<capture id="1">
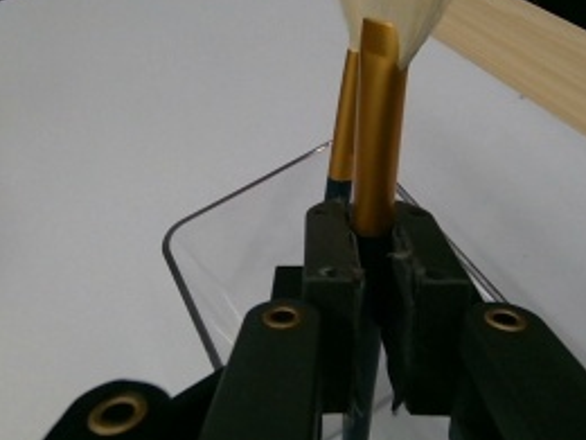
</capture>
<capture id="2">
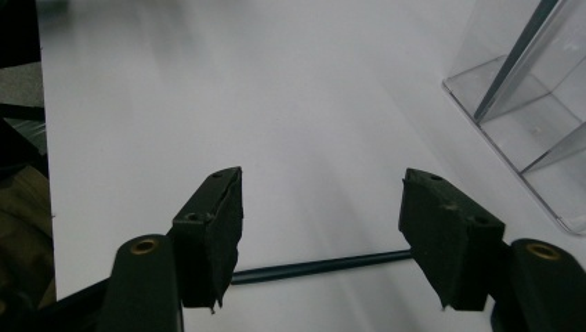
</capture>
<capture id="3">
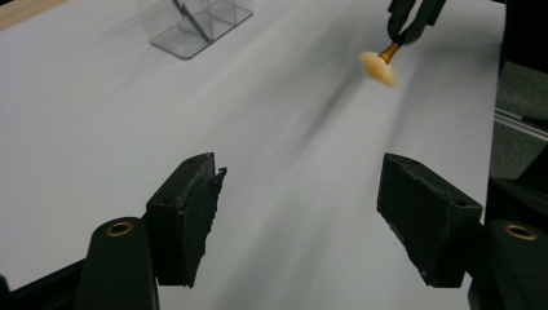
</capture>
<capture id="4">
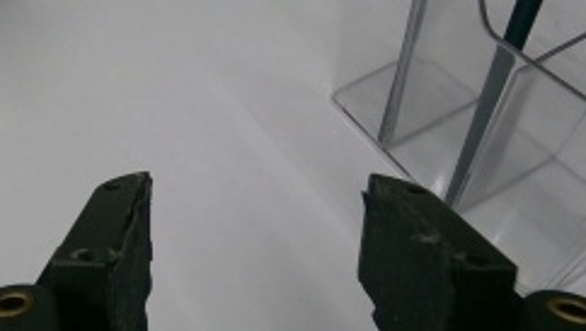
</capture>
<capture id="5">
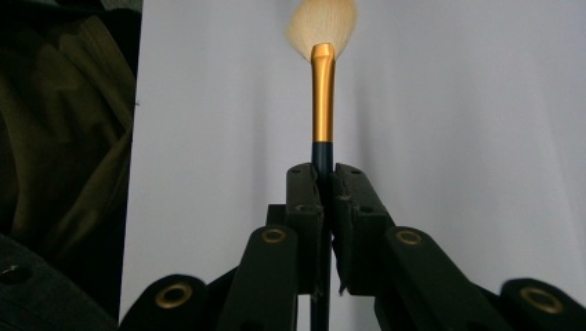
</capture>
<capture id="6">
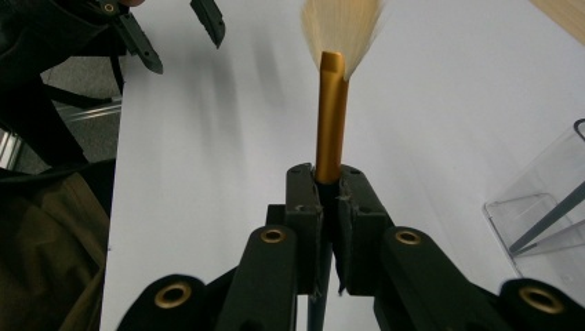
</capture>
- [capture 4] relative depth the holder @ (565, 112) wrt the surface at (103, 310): 0.084 m.
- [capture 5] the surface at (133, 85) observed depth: 0.292 m.
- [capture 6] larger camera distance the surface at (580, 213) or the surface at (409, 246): The surface at (580, 213).
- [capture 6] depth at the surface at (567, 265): 0.168 m.
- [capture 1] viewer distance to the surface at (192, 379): 0.216 m.
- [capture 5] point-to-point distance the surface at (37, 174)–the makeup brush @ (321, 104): 0.238 m.
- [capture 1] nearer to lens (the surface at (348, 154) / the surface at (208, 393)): The surface at (208, 393).
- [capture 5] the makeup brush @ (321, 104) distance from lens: 0.089 m.
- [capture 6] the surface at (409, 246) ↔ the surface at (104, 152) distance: 1.242 m.
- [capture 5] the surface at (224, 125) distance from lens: 0.196 m.
